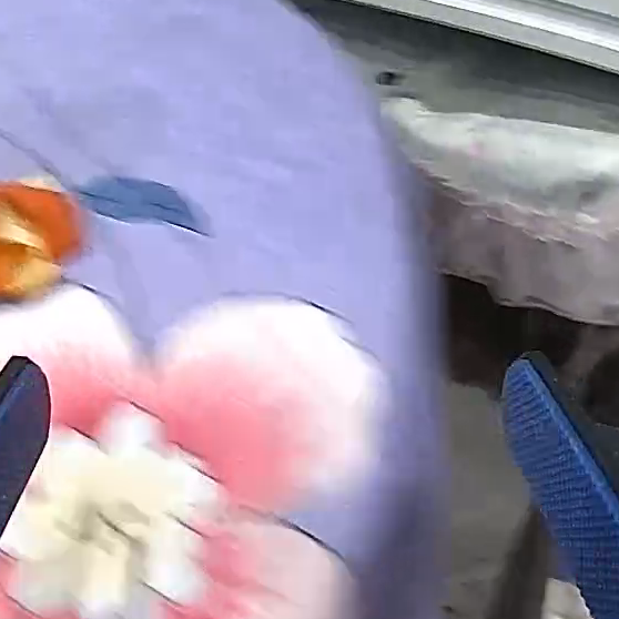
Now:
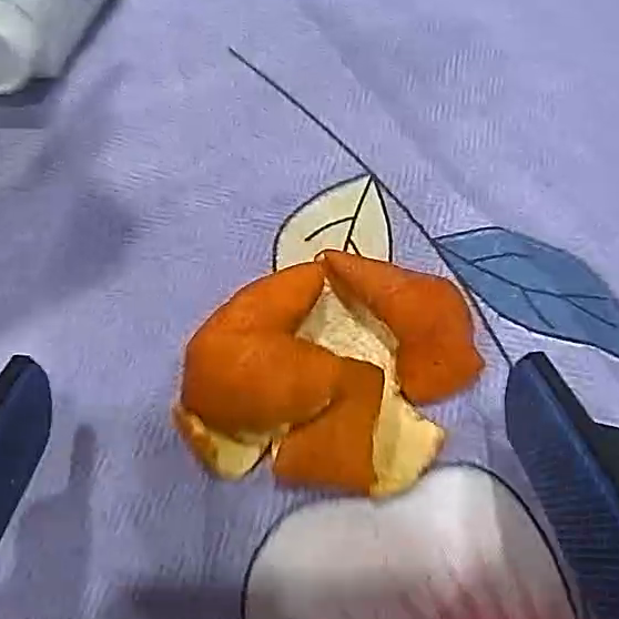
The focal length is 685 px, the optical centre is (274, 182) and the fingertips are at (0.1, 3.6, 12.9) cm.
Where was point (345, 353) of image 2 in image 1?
[10, 240]
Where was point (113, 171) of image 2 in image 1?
out of view
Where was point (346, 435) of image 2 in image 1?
[4, 272]
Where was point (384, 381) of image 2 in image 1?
[28, 249]
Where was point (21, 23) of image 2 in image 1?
out of view
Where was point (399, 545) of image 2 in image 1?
[30, 326]
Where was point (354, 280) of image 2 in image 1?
[10, 199]
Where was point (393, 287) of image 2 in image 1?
[29, 199]
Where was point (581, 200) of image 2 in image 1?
[184, 158]
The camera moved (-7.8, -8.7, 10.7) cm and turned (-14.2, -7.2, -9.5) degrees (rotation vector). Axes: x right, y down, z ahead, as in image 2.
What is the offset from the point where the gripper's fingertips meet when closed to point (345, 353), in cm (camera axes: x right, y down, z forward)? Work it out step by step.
Match in image 1: (10, 240)
Lens distortion: large, but it mostly cancels out here
Corrected for the turn = (10, 240) rotated by (14.2, 7.2, 9.5) degrees = (109, 34)
Disparity in y = 34 − 353 = -319 px
Pixels from centre = 34 − 182 = -148 px
Depth = (focal length × move down − pixels from centre × move ahead) / disparity = (685 × (-8.7) − (-148) × 10.7) / (-319) = (-5959.5 − (-1583.6)) / (-319) = -4375.9 / (-319) = 13.7 cm
Right of the camera = (x − centre x) × depth / focal length = (345 − 274) × 13.7 / 685 = 1.4 cm
Down from the camera = (y − centre y) × depth / focal length = (353 − 182) × 13.7 / 685 = 3.4 cm
From the fingertips = (right, down, depth) − fingertips = (1.4, 3.4, 13.7) − (0.1, 3.6, 12.9) = (1.3, -0.2, 0.8) cm
If I closed now, would that point be between the fingertips? maybe
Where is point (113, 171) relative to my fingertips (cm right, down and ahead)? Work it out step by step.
Match in image 1: out of view, so can't triangulate
Estimated depth ≈ 18.3 cm
Right of the camera = (x − centre x) × depth / focal length = (113 − 274) × 18.3 / 685 = -4.3 cm
Down from the camera = (y − centre y) × depth / focal length = (171 − 182) × 18.3 / 685 = -0.3 cm
From the fingertips = (right, down, depth) − fingertips = (-4.3, -0.3, 18.3) − (0.1, 3.6, 12.9) = (-4.4, -3.9, 5.4) cm
If I closed now, would that point be between the fingertips? no
